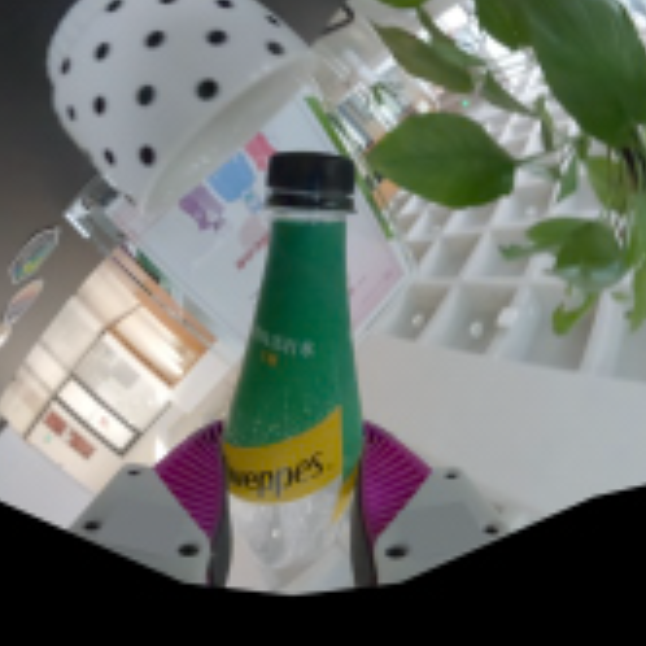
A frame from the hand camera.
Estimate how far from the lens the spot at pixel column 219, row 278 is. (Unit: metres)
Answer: 0.30
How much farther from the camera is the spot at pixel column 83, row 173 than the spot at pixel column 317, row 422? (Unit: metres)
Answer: 0.08
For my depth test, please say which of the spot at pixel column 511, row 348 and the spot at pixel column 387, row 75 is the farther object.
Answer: spot at pixel column 387, row 75
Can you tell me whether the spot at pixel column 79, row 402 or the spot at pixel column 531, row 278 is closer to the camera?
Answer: spot at pixel column 531, row 278
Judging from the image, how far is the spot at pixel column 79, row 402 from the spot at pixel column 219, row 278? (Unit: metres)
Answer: 6.52
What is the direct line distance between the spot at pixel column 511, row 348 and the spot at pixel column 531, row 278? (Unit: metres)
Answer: 0.91
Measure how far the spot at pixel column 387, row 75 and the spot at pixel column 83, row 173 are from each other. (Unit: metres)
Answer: 5.11
